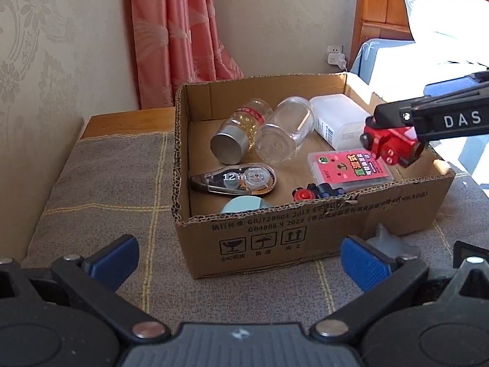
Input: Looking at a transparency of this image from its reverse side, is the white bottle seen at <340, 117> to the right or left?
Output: left
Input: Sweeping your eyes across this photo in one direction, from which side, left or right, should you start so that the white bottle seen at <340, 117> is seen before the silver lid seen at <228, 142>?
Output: right
